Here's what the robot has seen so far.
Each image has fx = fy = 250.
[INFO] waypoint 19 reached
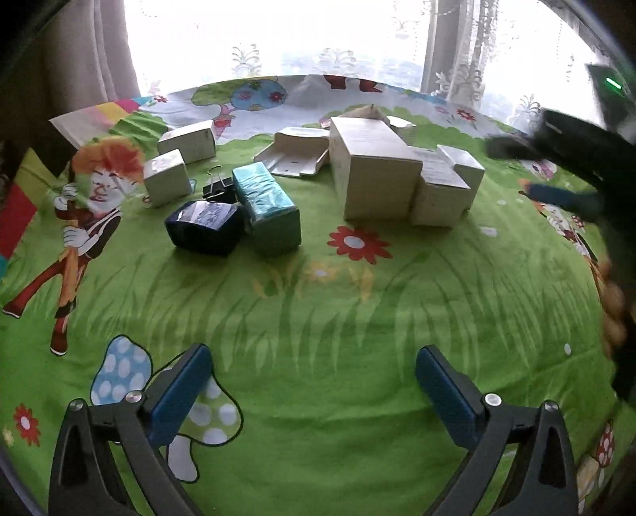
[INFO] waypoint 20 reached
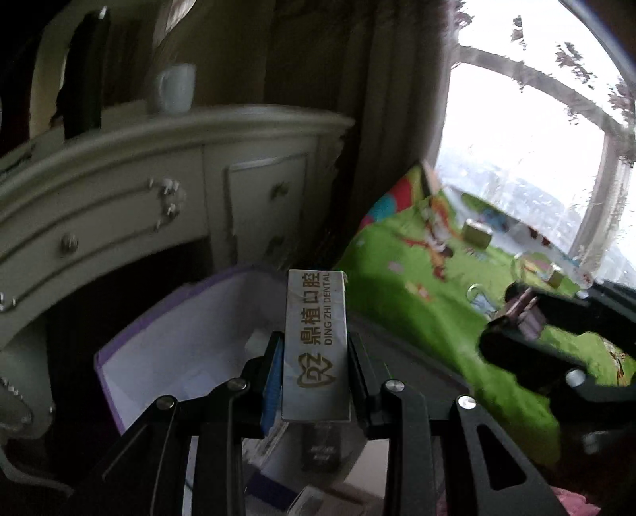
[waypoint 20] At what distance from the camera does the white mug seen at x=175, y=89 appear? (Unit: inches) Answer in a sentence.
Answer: Its depth is about 9.9 inches.
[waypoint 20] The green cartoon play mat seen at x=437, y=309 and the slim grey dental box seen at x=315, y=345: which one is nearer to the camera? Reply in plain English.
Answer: The slim grey dental box, by the look of it.
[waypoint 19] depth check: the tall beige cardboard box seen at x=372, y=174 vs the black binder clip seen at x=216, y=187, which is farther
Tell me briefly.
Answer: Farther: the black binder clip
